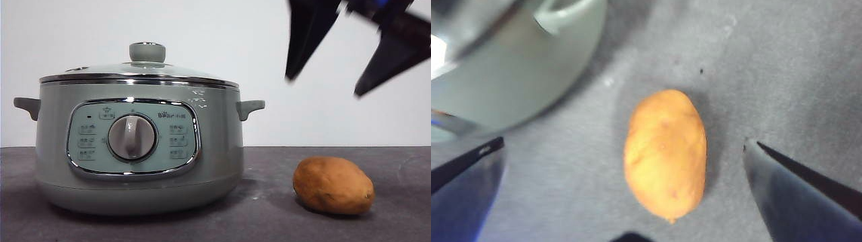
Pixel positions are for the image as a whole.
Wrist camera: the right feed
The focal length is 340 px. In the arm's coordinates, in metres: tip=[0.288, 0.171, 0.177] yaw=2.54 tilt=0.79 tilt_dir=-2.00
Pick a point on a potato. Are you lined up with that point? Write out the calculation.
Potato: at (666, 153)
Spot straight below the gripper: (652, 180)
Error right in the image ~ 0.010 m
Error up in the image ~ 0.018 m
Image right, in the arm's axes = (cos(yaw), sin(yaw)) = (cos(2.54), sin(2.54)) = (-0.824, 0.566)
Image up, in the arm's axes = (-sin(yaw), cos(yaw)) = (-0.566, -0.824)
Move = error right * image right + error up * image up = 0.010 * (-0.824, 0.566) + 0.018 * (-0.566, -0.824) = (-0.018, -0.009) m
New position = tip + move = (0.288, 0.171) + (-0.018, -0.009) = (0.270, 0.162) m
Length of the move = sqrt((-0.018)**2 + (-0.009)**2) = 0.02012 m
Lined up (within 0.02 m)? 0.02012 >= 0.02, so no
